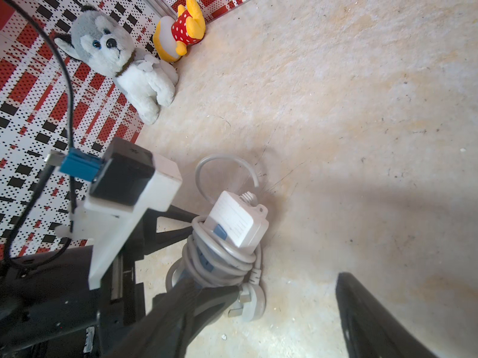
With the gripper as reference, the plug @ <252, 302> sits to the left.
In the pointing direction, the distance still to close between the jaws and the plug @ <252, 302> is 0.070m.
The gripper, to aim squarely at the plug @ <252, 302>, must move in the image down.
